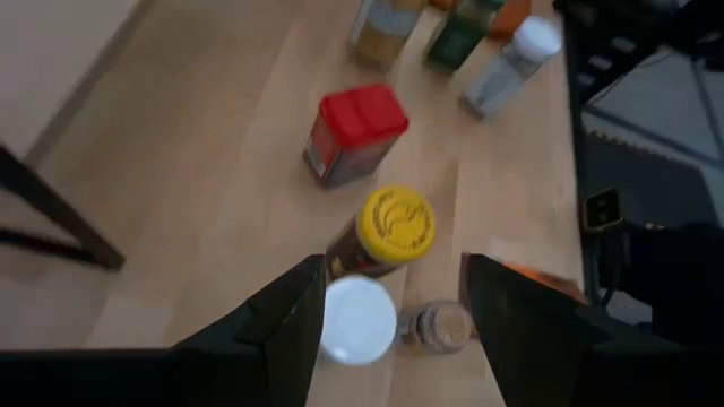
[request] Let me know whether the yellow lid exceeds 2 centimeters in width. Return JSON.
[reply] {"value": true}
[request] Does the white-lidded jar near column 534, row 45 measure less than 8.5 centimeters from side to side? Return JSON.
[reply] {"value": true}
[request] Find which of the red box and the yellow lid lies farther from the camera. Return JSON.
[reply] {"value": "red box"}
